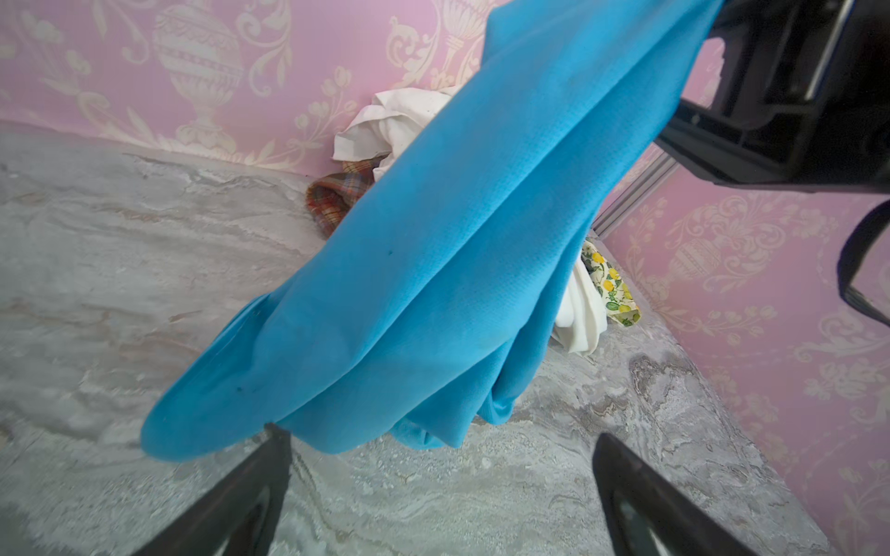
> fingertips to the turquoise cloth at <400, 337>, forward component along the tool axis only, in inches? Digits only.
2.4
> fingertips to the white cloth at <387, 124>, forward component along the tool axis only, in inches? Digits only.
15.3
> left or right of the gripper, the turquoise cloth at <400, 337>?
left
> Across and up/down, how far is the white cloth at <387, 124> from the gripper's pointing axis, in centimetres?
left: 6.6 and up: 6.7
